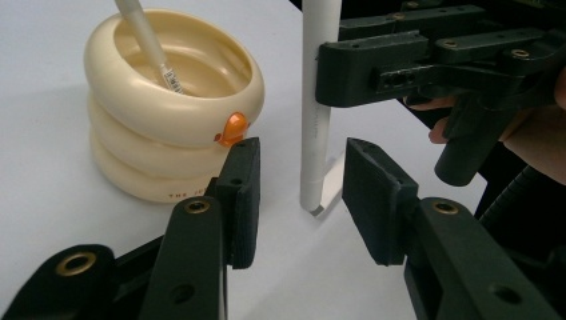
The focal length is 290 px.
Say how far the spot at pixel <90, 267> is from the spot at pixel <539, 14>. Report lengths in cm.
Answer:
Straight line: 18.7 cm.
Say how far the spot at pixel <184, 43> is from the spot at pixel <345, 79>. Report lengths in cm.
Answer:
Straight line: 14.9 cm.
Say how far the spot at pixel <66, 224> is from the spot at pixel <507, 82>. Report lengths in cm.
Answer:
Straight line: 23.5 cm.
